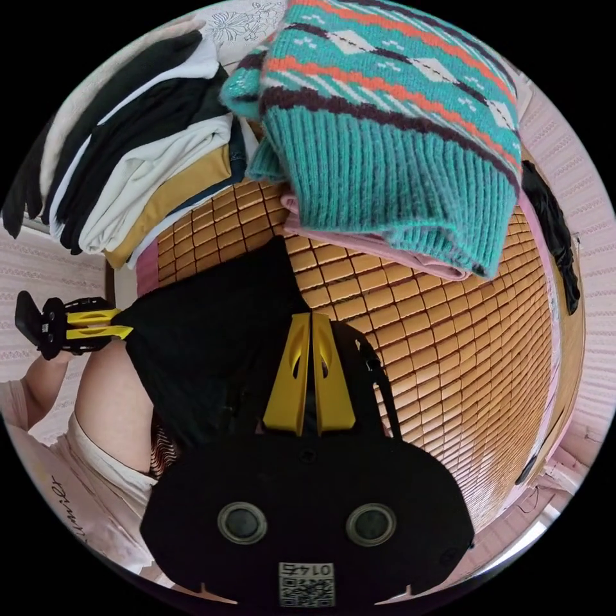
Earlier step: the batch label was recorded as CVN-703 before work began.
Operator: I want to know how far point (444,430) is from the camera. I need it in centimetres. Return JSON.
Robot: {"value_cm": 20.2}
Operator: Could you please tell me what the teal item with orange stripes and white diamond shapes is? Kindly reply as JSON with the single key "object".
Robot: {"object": "sweater"}
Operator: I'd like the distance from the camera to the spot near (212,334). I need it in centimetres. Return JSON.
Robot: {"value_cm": 22.0}
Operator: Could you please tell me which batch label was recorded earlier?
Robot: CVN-703
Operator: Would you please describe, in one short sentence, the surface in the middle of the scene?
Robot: It is a tan mat made of small rectangular tiles.
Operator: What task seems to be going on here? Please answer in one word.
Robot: Folding
